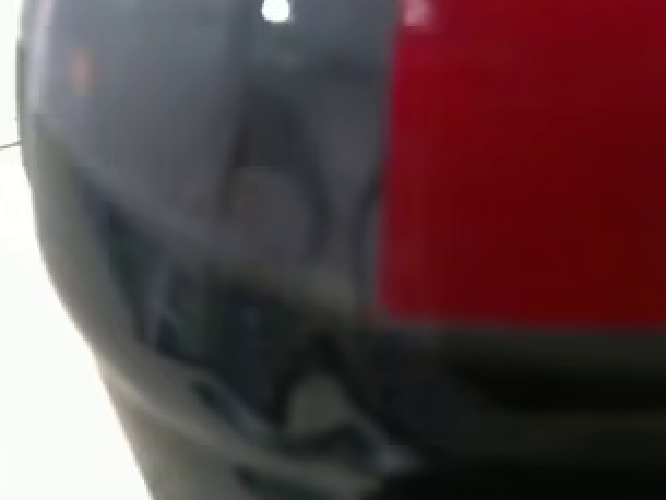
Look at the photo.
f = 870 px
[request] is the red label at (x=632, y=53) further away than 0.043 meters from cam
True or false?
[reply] true
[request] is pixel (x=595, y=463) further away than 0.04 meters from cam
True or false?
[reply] true
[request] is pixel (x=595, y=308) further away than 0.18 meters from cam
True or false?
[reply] false
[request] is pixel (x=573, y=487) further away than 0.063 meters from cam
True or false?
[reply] true
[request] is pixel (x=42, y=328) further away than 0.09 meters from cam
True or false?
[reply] true
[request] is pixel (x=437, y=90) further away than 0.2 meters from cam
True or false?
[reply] false
